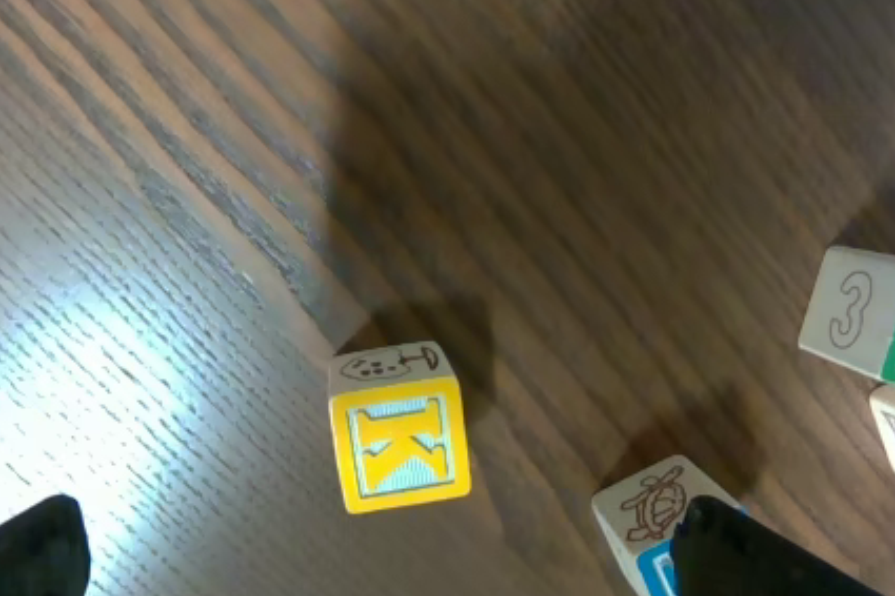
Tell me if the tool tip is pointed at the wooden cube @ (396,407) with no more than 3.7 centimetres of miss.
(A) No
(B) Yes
(B)
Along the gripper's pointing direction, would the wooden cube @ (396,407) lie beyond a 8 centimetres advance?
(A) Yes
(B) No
(B)
